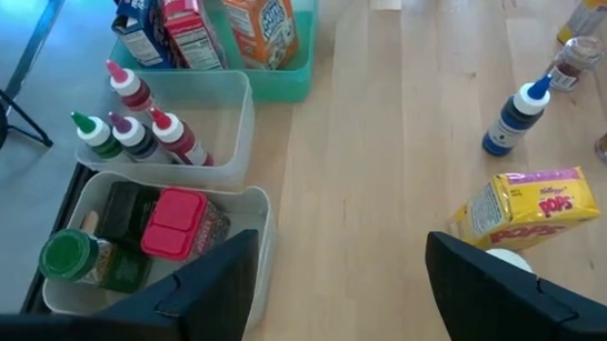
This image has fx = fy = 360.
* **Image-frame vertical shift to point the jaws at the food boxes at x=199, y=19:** up
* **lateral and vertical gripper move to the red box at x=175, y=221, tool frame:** left 13.3 cm, down 9.1 cm
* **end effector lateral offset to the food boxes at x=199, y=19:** left 12.9 cm
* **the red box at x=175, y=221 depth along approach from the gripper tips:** 20.2 cm
